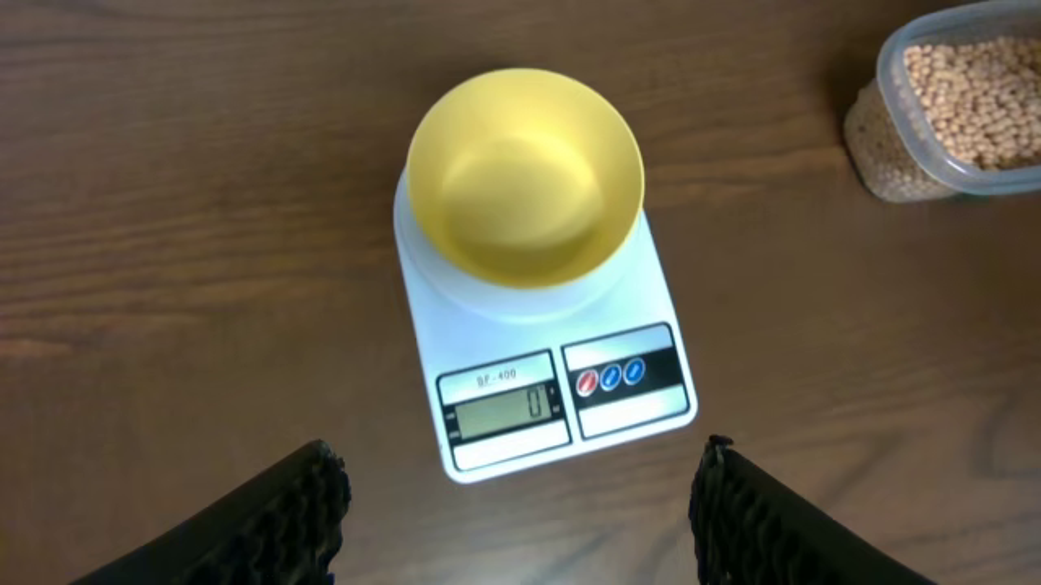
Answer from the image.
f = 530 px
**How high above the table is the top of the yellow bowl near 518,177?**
approximately 8.1 cm

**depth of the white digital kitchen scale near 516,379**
approximately 30.2 cm

